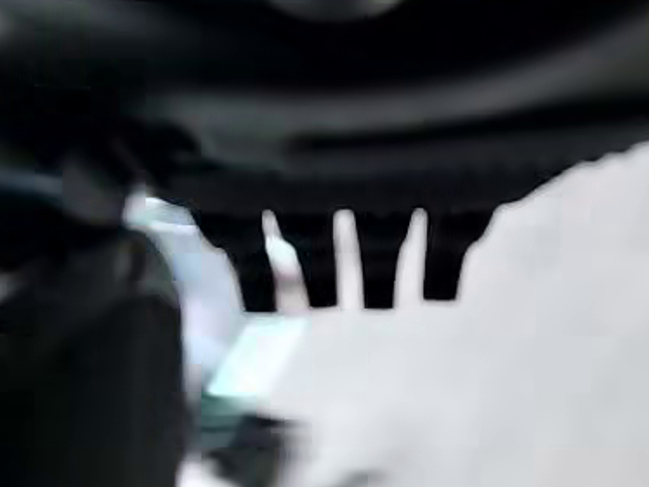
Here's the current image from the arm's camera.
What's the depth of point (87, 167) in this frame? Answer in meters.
Close to 0.073 meters.

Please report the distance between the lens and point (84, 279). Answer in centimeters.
The depth is 7.7 centimeters.

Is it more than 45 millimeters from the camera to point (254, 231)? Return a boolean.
True

